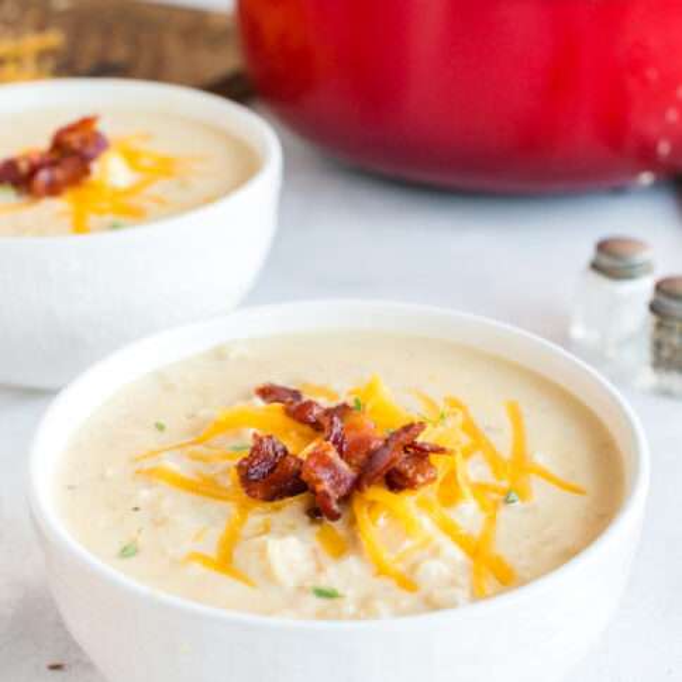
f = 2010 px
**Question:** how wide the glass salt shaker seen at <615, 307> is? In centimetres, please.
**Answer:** approx. 2.4 centimetres

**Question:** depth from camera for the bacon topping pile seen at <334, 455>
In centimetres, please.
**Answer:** approx. 46.2 centimetres

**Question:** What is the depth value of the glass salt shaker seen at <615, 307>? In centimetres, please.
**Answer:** approx. 65.9 centimetres

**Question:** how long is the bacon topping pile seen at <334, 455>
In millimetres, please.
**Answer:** approx. 47 millimetres

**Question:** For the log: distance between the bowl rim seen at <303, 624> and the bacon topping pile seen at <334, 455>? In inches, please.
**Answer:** approx. 2.1 inches

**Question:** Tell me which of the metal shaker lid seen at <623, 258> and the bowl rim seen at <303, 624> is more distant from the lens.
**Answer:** the metal shaker lid

